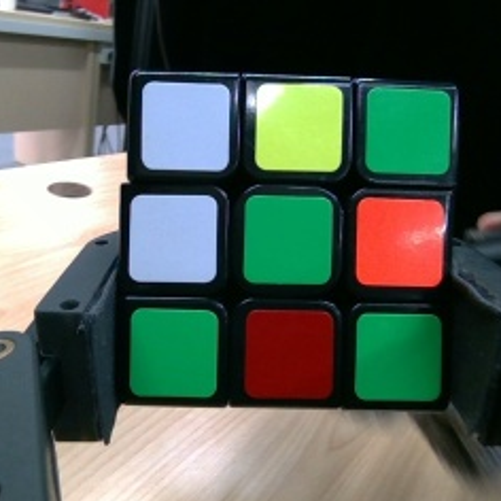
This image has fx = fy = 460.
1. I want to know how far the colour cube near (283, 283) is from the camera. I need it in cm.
8.6 cm or so.
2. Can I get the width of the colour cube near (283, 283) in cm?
roughly 6.1 cm
